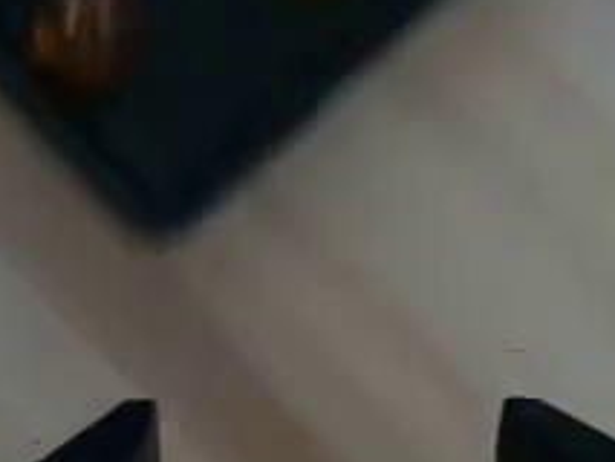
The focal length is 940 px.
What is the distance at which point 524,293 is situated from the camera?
0.201 meters

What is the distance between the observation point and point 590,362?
0.654 feet

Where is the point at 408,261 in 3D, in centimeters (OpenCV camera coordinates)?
(2.1, 0.7, 20.0)

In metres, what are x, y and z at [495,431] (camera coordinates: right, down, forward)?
(0.038, 0.041, 0.194)

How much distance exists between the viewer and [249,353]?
0.630 feet

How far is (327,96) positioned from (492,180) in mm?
41

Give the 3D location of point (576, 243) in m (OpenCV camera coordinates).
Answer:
(0.057, 0.003, 0.205)

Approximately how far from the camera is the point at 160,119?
197 mm

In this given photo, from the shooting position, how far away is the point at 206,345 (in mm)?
192

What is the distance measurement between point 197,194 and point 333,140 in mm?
32

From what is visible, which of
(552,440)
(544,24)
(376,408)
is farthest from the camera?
(544,24)

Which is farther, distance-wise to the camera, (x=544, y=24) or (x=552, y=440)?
(x=544, y=24)

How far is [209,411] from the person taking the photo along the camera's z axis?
189 millimetres

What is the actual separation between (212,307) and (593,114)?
9.4cm

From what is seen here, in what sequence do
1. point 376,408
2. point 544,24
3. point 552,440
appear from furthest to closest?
point 544,24 → point 376,408 → point 552,440

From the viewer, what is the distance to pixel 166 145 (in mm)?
197

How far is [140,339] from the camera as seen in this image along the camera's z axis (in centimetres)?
19.1

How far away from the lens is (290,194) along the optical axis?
7.88 inches

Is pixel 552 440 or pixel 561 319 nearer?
pixel 552 440

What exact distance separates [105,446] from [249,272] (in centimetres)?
10.9

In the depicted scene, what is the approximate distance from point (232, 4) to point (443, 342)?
8.5 centimetres

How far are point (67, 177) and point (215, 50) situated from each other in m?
0.042

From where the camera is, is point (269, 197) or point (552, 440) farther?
point (269, 197)
